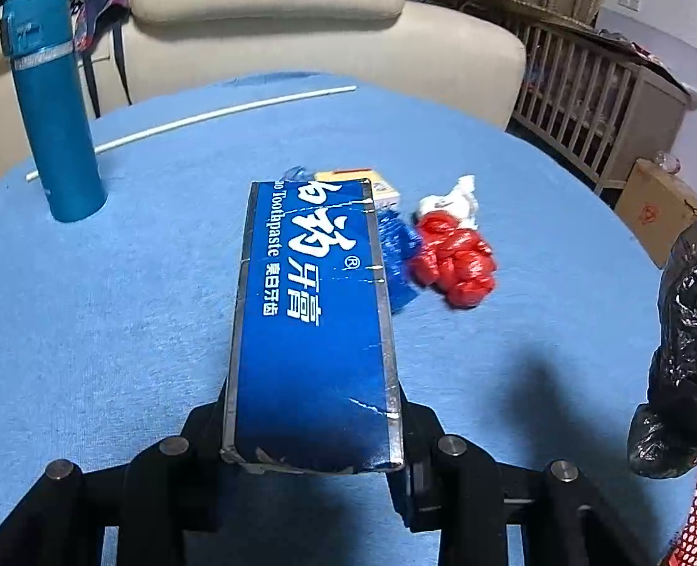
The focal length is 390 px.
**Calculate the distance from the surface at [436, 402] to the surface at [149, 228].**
Somewhere around 27 cm.

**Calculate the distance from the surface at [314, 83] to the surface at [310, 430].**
Somewhere around 68 cm.

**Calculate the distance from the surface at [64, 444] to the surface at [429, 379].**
Somewhere around 23 cm.

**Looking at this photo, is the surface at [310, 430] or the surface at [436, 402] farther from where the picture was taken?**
The farther one is the surface at [436, 402].

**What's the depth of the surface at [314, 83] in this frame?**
Roughly 63 cm from the viewpoint.

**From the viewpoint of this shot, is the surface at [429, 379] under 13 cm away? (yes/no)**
no

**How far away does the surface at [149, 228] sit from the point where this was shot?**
I'd say 31 cm.

